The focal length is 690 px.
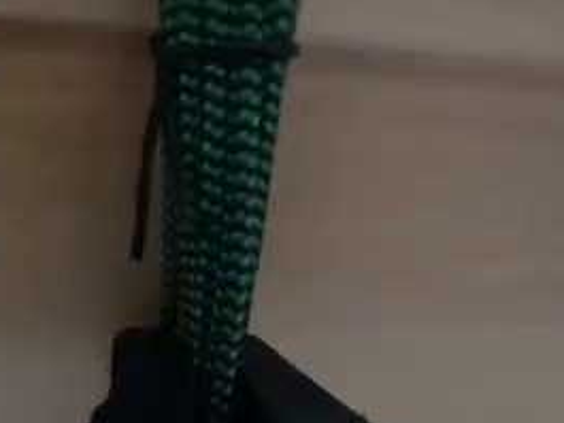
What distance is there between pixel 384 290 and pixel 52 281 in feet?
0.188

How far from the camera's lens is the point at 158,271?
108 mm

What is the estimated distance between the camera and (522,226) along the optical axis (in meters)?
0.130

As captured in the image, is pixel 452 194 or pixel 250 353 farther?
pixel 452 194

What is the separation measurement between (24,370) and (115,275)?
23 millimetres

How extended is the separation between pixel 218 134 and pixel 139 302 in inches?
1.28

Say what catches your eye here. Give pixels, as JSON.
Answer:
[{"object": "green braided USB-C cable", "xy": [228, 117]}]

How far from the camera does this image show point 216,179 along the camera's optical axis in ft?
0.309

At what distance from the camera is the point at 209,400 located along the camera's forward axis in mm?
98

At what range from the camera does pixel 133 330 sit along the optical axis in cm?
10.8

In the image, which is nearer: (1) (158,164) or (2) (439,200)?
(1) (158,164)

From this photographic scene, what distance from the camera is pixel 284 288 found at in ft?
0.387

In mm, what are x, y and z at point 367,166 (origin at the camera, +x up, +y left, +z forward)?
(7, -13, 116)

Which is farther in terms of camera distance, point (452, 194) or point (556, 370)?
point (556, 370)

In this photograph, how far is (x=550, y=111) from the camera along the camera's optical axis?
12.4 centimetres

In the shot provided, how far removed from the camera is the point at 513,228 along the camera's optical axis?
0.424ft

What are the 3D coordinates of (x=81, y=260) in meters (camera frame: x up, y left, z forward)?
(-0.008, 0.031, 0.104)

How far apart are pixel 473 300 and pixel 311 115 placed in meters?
0.048
